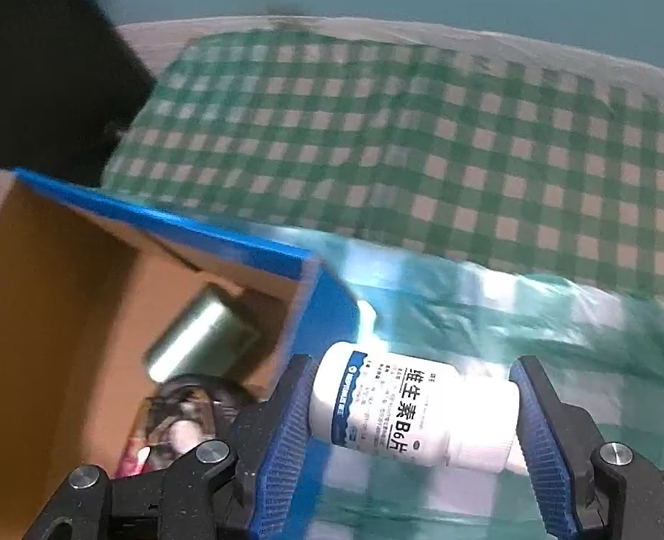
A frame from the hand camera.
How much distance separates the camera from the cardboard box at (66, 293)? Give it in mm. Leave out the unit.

293

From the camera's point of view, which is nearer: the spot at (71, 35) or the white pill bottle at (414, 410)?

white pill bottle at (414, 410)

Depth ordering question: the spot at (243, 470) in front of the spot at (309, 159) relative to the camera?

yes

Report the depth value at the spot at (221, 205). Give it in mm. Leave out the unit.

733

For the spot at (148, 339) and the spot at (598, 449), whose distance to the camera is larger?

spot at (148, 339)

